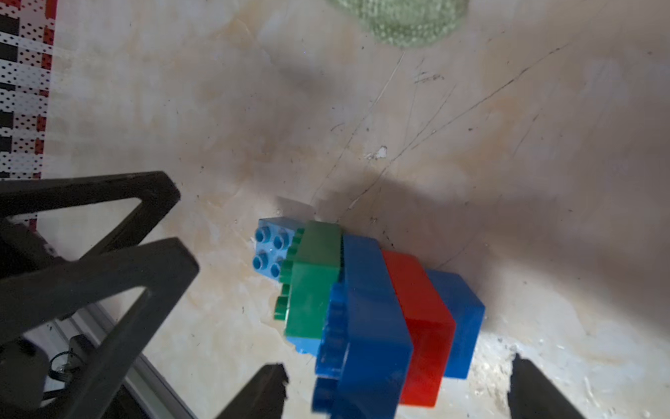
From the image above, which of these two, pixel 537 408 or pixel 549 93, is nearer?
pixel 537 408

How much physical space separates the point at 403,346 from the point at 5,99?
0.644 meters

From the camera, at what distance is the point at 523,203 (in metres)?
0.139

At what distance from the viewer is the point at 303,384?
0.755 ft

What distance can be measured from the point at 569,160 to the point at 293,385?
0.691 ft

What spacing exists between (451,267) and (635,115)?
9.9 cm

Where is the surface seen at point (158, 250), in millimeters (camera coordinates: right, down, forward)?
(-57, 12, 123)

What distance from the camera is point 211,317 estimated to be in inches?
11.52

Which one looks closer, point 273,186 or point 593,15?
point 593,15

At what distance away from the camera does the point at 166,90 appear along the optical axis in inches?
12.72

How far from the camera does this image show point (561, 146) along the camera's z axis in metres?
0.129

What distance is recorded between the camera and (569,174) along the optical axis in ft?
0.418

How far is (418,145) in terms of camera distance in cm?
17.1

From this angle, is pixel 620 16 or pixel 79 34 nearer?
pixel 620 16

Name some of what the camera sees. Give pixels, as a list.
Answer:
- heart [365, 319]

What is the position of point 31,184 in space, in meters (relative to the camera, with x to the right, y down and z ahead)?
(-0.124, -0.010, 0.164)

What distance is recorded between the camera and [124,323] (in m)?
0.125

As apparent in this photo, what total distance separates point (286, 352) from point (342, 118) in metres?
0.151
